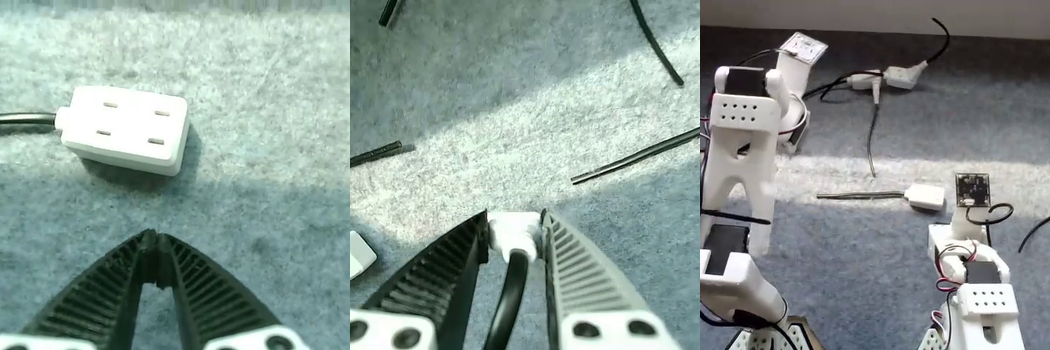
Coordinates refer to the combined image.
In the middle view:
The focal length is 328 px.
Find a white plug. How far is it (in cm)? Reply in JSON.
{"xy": [512, 232], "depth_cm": 12.9}
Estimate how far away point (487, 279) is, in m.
0.26
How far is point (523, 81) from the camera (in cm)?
21.8
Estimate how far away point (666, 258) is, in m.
0.24
